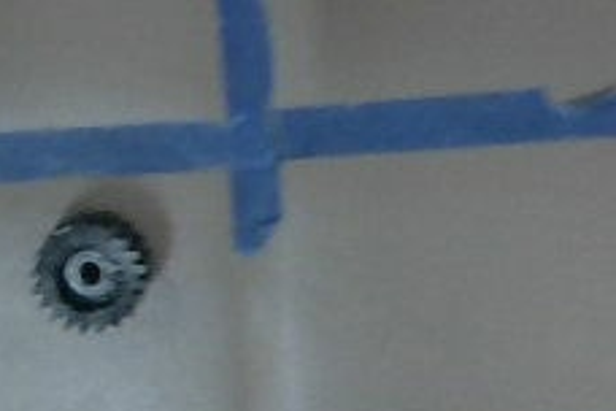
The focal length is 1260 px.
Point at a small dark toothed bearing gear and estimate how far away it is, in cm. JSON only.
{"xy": [93, 263], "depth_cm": 24.4}
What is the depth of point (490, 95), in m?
0.232
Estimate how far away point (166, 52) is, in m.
0.239
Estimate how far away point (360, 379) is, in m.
0.243
